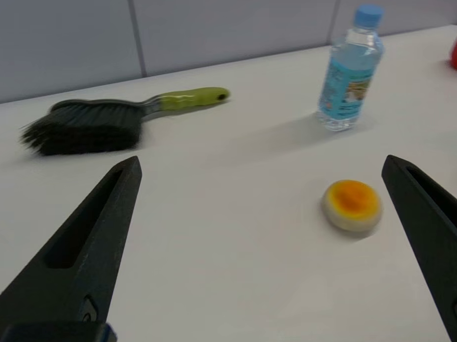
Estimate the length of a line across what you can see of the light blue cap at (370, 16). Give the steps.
True size ≈ 3.0 cm
Endpoints: (355, 13), (380, 18)
Size in pixels = √((380 - 355)² + (18 - 13)²) = 25 px
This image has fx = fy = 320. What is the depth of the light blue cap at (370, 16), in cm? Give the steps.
Distance from the camera = focal length · true size / size in pixels = 320 · 3.0 / 25 = 38.4 cm
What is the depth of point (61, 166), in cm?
43.3
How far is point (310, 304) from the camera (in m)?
0.320
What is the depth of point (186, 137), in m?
0.482
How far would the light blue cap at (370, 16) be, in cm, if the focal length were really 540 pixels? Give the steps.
Distance from the camera = focal length · true size / size in pixels = 540 · 3.0 / 25 = 64.8 cm
